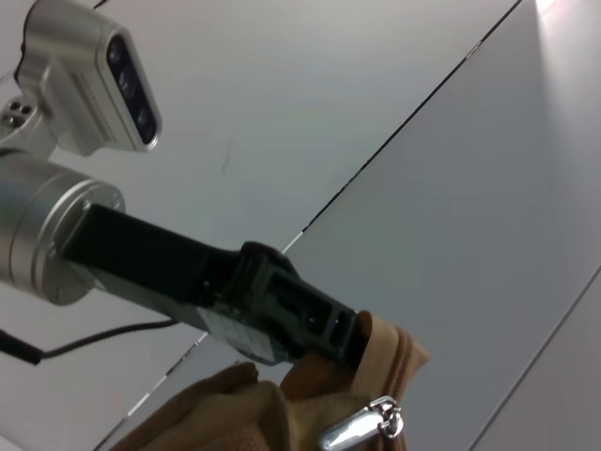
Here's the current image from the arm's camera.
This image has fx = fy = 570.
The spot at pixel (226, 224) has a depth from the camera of 78.7 centimeters.
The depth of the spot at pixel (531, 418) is 50.4 centimeters.
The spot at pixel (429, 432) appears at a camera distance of 54.3 centimeters.
